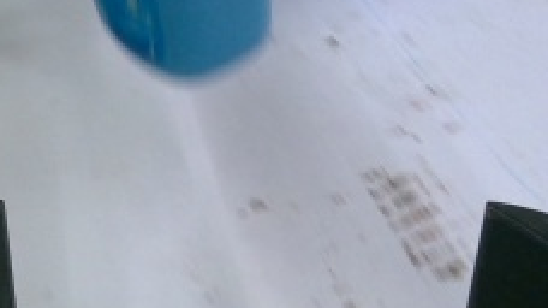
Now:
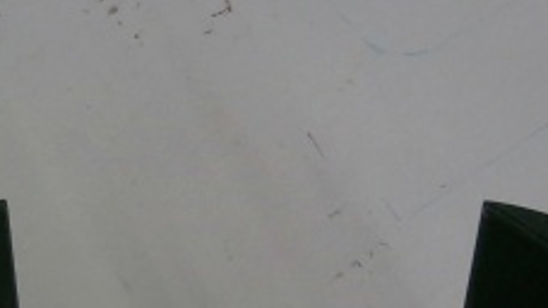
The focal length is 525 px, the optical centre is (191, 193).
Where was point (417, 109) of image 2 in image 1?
out of view
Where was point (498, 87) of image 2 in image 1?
out of view
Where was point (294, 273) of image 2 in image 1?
out of view
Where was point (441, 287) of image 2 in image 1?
out of view
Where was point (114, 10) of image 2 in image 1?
out of view
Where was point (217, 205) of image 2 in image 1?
out of view
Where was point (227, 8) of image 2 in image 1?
out of view
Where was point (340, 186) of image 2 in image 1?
out of view
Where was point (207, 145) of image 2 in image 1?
out of view
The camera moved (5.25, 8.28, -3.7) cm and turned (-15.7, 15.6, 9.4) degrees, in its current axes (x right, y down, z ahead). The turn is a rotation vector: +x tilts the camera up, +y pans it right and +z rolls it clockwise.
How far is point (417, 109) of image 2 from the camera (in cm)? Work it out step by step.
Match in image 1: out of view, so can't triangulate
Depth by eye ~ 29.3 cm
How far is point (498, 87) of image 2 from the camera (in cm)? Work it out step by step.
Match in image 1: out of view, so can't triangulate
Depth by eye ~ 29.9 cm
